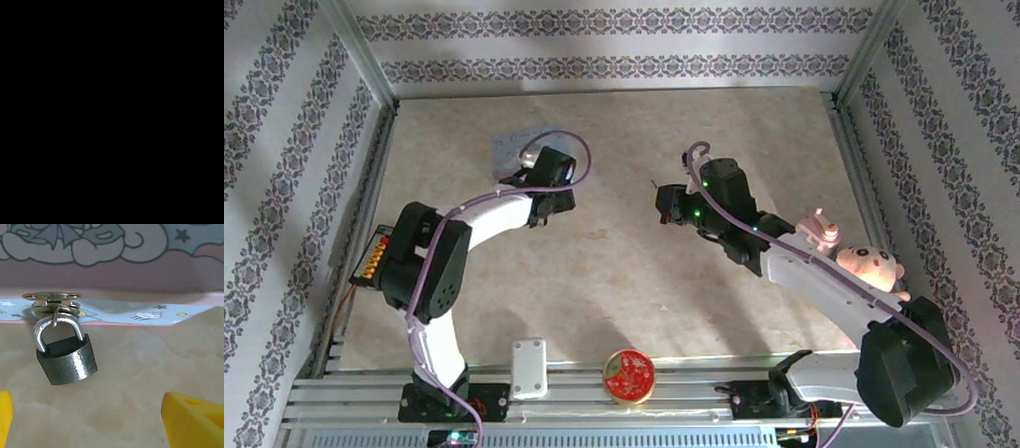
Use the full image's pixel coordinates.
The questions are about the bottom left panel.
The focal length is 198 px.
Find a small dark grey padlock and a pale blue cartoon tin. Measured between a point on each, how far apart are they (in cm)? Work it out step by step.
Small dark grey padlock: at (68, 358), depth ≈ 10.9 cm
Pale blue cartoon tin: at (89, 237), depth ≈ 7.1 cm
Difference in the image plane ≈ 5.1 cm
Depth difference = 10.9 - 7.1 = 3.8 cm
Distance = sqrt(difference in the image plane^2 + depth difference^2) = sqrt(5.1^2 + 3.8^2) = 6.4 cm
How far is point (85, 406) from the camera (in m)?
0.132
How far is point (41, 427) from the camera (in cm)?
12.9
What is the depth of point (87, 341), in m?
0.113
